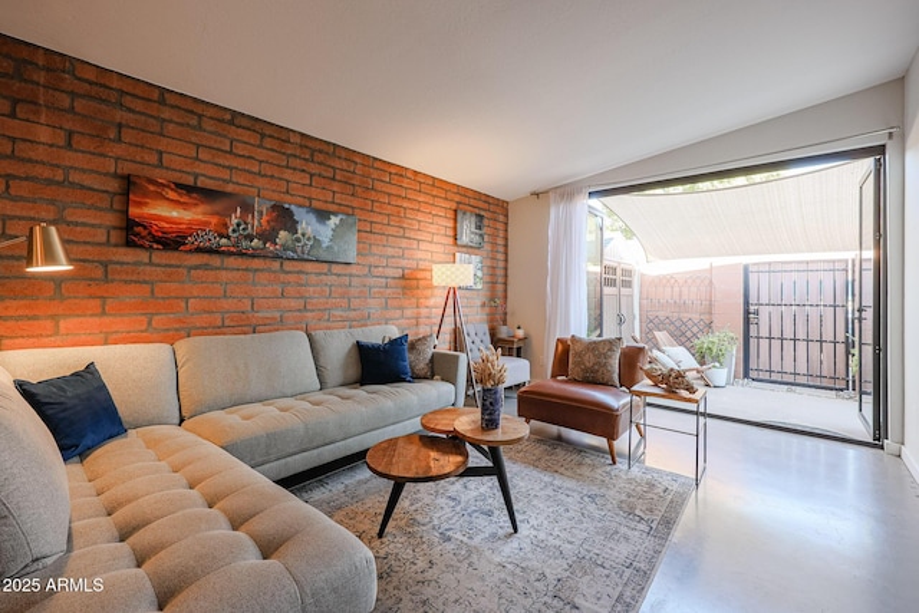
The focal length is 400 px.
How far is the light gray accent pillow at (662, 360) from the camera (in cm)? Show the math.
Edges: (651, 349), (675, 368)
True size ≈ 35.1 cm
Size in the image = √((675 - 651)² + (368 - 349)²) = 31 px
Distance from the camera = focal length × true size / size in the image = 400 × 35.1 / 31 = 452.9 cm
